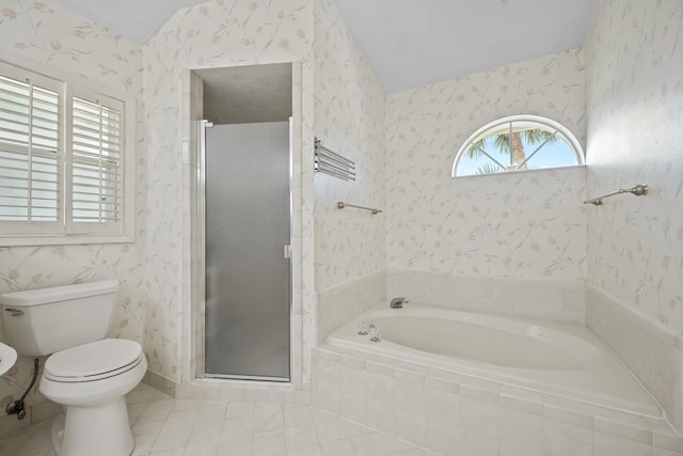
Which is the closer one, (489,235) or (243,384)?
(243,384)

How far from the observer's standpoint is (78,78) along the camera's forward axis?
193cm

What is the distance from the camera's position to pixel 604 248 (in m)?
1.91

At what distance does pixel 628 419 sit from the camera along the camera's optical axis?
1.18 meters

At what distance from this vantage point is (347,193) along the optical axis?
2316 mm

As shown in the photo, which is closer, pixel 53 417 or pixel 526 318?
pixel 53 417

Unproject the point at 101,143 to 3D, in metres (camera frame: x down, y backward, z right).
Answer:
(-0.53, -2.03, -1.51)

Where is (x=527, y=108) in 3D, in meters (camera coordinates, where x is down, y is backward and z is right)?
(-0.91, -2.46, 1.42)

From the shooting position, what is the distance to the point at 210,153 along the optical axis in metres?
2.13

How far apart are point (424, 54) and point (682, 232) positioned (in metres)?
1.95

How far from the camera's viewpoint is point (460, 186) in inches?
106

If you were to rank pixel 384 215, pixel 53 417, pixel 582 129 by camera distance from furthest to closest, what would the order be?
pixel 384 215
pixel 582 129
pixel 53 417

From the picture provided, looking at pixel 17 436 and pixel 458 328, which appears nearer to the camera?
pixel 17 436

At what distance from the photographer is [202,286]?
2115mm

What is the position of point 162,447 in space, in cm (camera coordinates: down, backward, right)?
(107, -157, -87)

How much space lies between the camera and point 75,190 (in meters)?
1.90

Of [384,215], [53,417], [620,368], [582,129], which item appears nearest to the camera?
[620,368]

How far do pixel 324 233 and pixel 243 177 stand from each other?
65cm

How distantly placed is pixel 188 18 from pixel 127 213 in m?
1.31

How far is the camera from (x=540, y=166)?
246cm

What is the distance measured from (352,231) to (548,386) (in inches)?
56.8

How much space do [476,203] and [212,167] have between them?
2017mm

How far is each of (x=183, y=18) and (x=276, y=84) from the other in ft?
2.23
